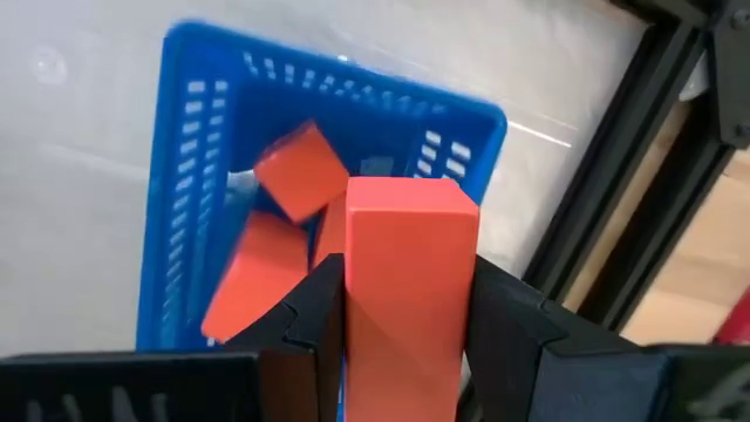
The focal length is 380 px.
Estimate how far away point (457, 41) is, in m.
0.187
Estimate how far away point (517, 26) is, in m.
0.192
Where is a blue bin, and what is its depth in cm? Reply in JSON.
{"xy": [243, 86], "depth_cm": 17.1}
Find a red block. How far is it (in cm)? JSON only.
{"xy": [413, 216], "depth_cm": 8.1}
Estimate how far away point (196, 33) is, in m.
0.116
